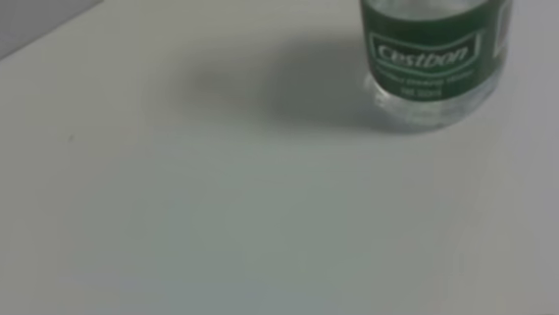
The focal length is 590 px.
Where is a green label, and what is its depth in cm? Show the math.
Location: (437, 59)
Edge pixels: (368, 50), (505, 50)
Span in pixels = 505 - 368 = 137 px
Physical span ≈ 4.9 cm
Distance from the camera = focal length * physical span / span in pixels = 590 * 4.9 / 137 = 21.1 cm
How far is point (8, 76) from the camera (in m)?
0.349
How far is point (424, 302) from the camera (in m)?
0.224
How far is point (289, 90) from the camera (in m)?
0.285
